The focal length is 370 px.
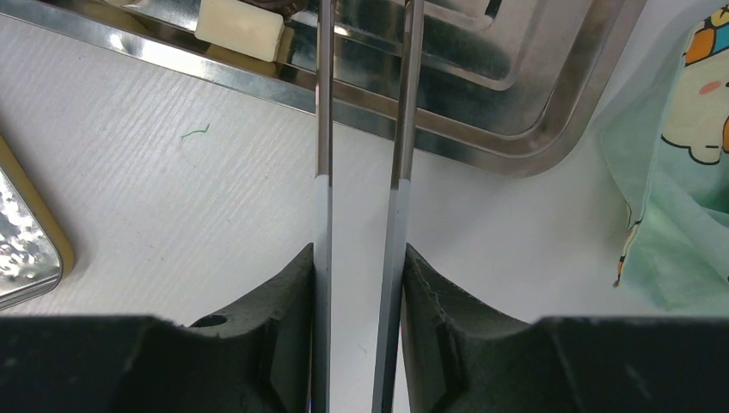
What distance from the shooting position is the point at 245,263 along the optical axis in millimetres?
214

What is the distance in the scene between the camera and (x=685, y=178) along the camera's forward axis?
0.200m

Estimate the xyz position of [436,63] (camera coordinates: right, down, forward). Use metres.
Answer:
(0.037, -0.073, 0.187)

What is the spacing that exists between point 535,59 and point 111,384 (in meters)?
0.211

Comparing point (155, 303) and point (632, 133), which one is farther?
point (155, 303)

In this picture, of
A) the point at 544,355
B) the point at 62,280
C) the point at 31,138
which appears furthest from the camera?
the point at 62,280

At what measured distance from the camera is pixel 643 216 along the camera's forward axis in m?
0.168

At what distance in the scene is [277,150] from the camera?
198 mm

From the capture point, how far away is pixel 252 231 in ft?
0.687

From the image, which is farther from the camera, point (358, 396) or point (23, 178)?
point (358, 396)

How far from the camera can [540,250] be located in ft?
0.715

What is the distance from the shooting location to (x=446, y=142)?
0.190 meters

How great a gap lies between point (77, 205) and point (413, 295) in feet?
0.649

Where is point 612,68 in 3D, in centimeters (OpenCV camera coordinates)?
(12.3, -6.9, 18.2)

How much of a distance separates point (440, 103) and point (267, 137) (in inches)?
3.62

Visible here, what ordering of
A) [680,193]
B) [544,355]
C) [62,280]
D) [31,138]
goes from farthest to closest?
[62,280]
[31,138]
[680,193]
[544,355]

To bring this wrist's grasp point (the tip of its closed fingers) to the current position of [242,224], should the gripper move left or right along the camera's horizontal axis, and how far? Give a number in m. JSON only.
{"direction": "left", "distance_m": 0.066}

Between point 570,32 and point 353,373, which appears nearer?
point 570,32

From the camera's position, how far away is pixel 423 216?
8.26 inches

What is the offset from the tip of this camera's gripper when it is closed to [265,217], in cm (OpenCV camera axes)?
(-5.3, -1.1, 5.8)

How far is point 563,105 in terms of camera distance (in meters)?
0.190

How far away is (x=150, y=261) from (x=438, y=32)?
0.200 m

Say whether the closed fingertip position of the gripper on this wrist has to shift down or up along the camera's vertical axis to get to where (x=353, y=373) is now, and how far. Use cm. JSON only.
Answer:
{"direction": "down", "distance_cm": 9.0}

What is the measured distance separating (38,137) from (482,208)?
0.240 metres

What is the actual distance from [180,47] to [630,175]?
222 millimetres

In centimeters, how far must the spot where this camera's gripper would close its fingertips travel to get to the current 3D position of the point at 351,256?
6.7

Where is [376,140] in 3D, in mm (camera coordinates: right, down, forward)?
(7, -36, 198)
